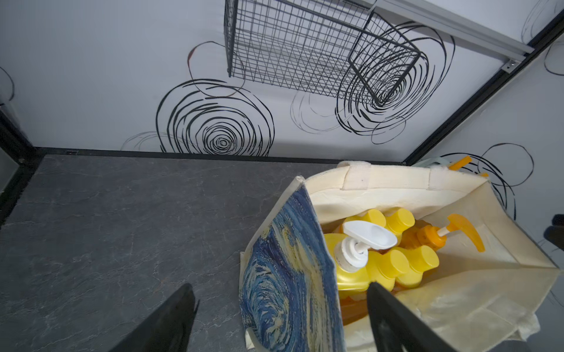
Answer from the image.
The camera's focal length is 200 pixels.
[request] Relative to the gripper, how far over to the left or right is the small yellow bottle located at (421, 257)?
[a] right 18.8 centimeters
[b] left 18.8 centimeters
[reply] a
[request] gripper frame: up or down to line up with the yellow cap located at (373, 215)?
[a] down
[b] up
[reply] a
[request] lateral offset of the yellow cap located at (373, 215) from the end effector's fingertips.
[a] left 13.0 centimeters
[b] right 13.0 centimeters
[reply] b
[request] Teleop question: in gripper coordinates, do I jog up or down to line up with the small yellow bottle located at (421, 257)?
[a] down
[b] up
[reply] a
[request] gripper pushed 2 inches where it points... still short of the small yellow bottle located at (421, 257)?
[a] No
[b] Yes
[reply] b
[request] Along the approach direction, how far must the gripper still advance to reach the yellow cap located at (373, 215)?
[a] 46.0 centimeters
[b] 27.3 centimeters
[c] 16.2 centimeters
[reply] c
